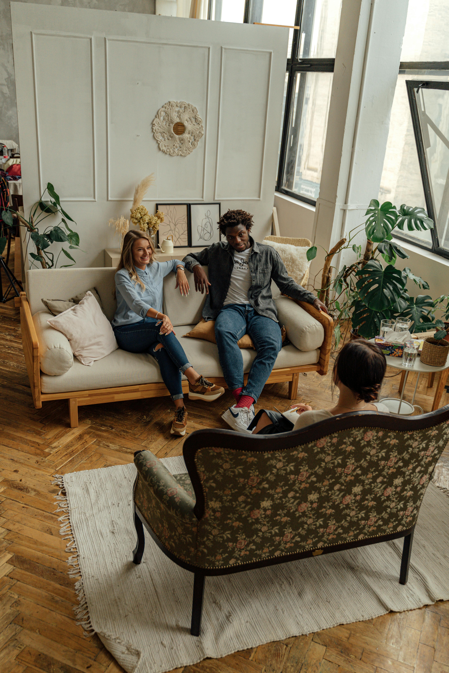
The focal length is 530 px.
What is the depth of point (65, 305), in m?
3.339
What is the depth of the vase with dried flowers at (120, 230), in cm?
484.0
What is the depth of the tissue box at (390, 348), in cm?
316.2
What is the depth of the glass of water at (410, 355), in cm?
310.2
